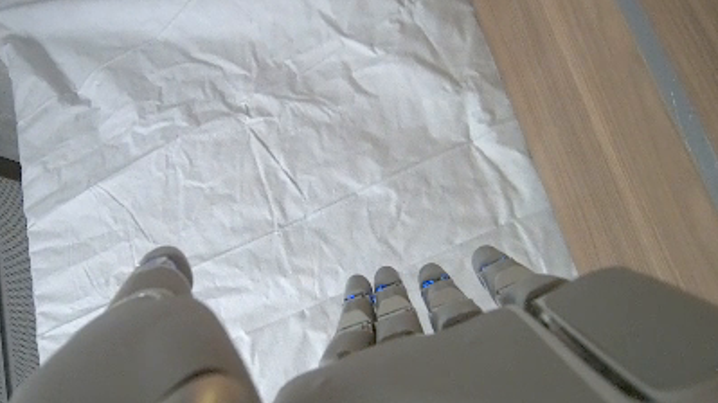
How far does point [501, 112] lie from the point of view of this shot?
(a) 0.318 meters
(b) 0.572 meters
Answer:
(b) 0.572 meters
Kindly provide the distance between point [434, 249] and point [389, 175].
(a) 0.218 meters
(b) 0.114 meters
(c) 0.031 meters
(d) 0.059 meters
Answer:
(b) 0.114 meters
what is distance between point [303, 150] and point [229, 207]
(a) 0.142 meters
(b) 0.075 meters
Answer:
(a) 0.142 meters
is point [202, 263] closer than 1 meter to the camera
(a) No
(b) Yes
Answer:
(b) Yes
